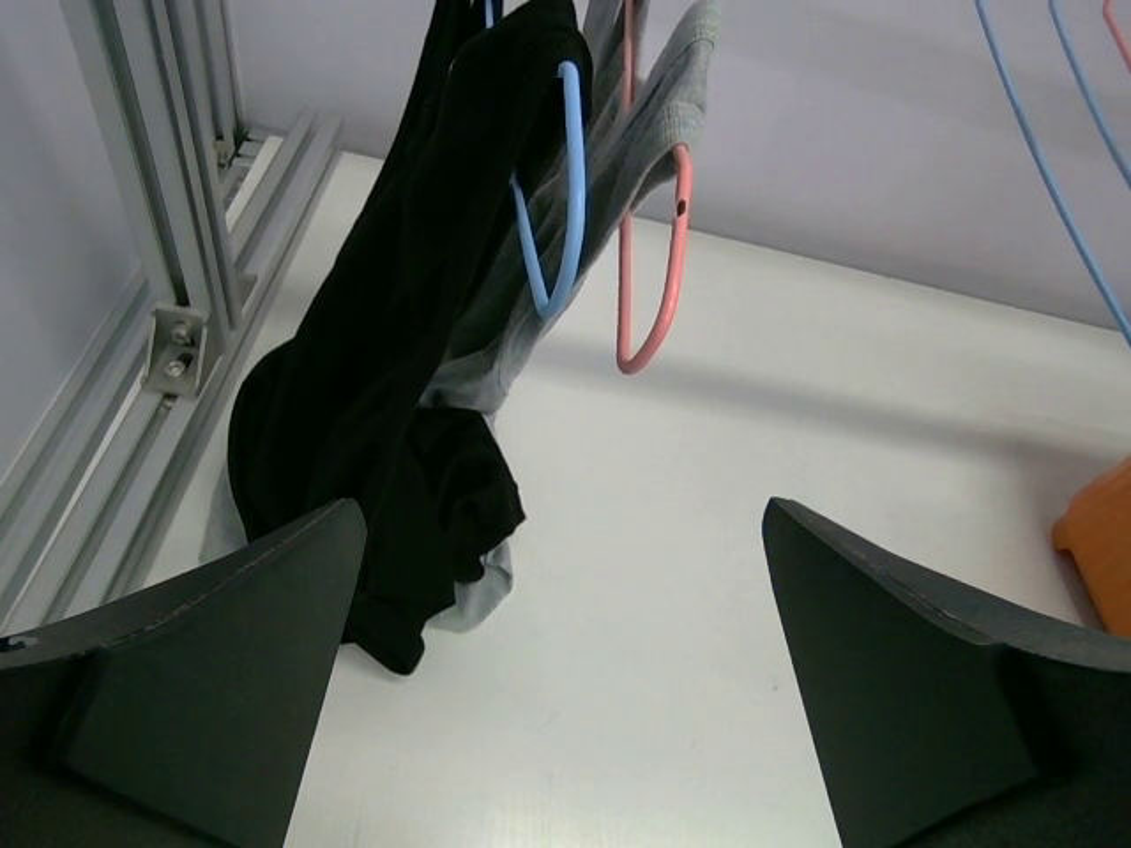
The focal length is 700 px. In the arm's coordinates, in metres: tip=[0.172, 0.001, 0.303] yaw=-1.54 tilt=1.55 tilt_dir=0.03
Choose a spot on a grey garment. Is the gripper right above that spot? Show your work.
Grey garment: at (668, 98)
Spot straight below the gripper: (453, 792)
Offset right in the picture ≈ 0.024 m
Offset up in the picture ≈ 0.122 m
Picture right, in the arm's axes = (cos(yaw), sin(yaw)) = (cos(-1.54), sin(-1.54)) = (0.031, -1.000)
Picture up, in the arm's axes = (-sin(yaw), cos(yaw)) = (1.000, 0.031)
Move = offset right * picture right + offset up * picture up = 0.024 * (0.031, -1.000) + 0.122 * (1.000, 0.031) = (0.123, -0.020) m
Goal = tip + move = (0.172, 0.001) + (0.123, -0.020) = (0.295, -0.019) m
Length of the move = sqrt(0.123^2 + (-0.020)^2) = 0.125 m
Lined up (within 0.02 m)? 0.125 >= 0.02, so no
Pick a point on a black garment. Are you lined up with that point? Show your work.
Black garment: at (398, 407)
Spot straight below the gripper: (453, 792)
Offset right in the picture ≈ -0.047 m
Offset up in the picture ≈ 0.094 m
Picture right, in the arm's axes = (cos(yaw), sin(yaw)) = (cos(-1.54), sin(-1.54)) = (0.031, -1.000)
Picture up, in the arm's axes = (-sin(yaw), cos(yaw)) = (1.000, 0.031)
Move = offset right * picture right + offset up * picture up = -0.047 * (0.031, -1.000) + 0.094 * (1.000, 0.031) = (0.093, 0.050) m
Goal = tip + move = (0.172, 0.001) + (0.093, 0.050) = (0.265, 0.051) m
Length of the move = sqrt(0.093^2 + 0.050^2) = 0.106 m
Lined up (within 0.02 m)? 0.106 >= 0.02, so no
